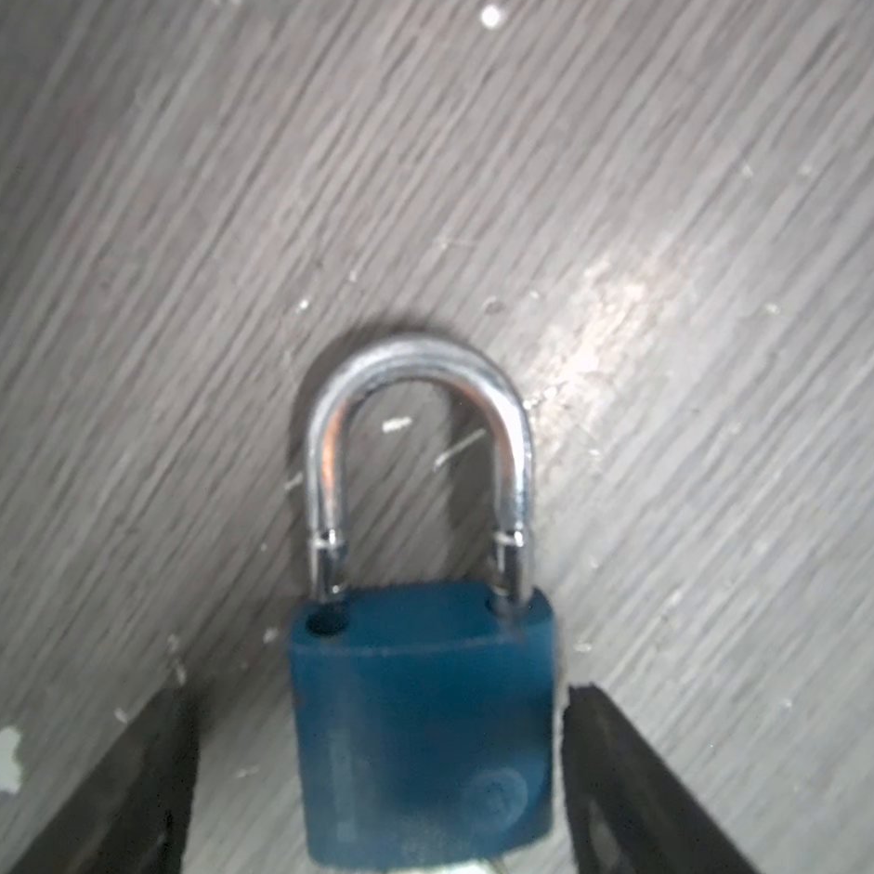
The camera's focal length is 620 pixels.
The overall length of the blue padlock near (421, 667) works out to 2.8 inches.
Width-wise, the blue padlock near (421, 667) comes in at 1.4 inches.
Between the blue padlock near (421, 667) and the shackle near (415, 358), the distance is 1.5 inches.
